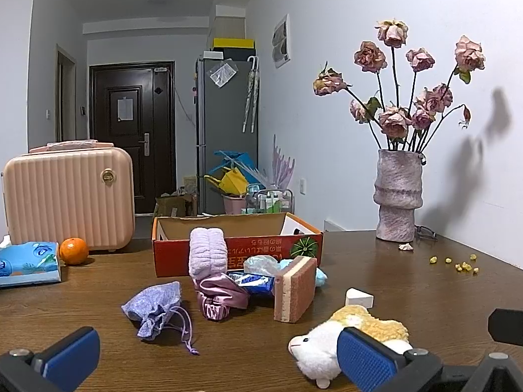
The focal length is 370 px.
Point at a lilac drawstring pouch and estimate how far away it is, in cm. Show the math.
Pixel: (156, 304)
Endpoints: (137, 332), (189, 315)
Apparent size = √((189 - 137)² + (332 - 315)²) = 55 px
Actual size ≈ 6.9 cm
Depth = focal length · actual size / apparent size = 370 · 6.9 / 55 = 46.4 cm
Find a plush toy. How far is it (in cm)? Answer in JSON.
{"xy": [314, 351], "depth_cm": 35.7}
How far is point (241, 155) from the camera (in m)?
3.026
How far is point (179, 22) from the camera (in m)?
4.266
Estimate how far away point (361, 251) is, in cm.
83.1
